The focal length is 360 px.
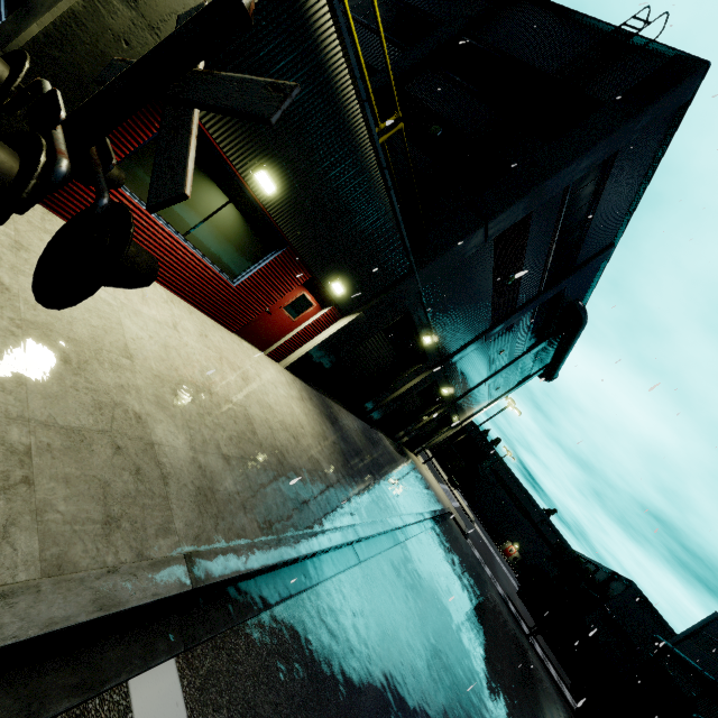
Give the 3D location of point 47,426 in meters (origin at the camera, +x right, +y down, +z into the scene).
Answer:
(-2.65, 0.58, 3.05)

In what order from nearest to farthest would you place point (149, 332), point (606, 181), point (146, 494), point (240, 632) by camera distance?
1. point (146, 494)
2. point (240, 632)
3. point (149, 332)
4. point (606, 181)

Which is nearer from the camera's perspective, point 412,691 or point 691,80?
point 412,691

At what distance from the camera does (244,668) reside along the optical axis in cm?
361

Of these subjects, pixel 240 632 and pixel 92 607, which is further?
pixel 240 632

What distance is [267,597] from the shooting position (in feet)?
14.5

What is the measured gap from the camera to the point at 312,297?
9703mm

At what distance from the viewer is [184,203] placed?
20.4 ft

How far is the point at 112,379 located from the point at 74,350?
0.47 metres

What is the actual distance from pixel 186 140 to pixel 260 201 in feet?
20.3

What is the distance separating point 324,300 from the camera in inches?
395

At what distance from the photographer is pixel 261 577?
4570 mm

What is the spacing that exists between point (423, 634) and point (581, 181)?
1424 centimetres

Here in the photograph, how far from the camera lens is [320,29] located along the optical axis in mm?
5207

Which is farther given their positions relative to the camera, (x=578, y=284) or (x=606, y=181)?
(x=578, y=284)

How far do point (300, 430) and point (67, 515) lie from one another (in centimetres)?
609

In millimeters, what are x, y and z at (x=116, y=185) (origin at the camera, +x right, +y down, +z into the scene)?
(-1095, -782, 1619)

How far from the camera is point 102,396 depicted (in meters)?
3.81

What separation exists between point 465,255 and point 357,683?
10.6 meters

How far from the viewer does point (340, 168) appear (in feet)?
23.2

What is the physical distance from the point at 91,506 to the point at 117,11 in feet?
17.0

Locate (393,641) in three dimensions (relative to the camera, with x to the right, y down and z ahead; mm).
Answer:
(650, 5363, 6824)

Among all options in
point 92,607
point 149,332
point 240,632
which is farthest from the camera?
point 149,332
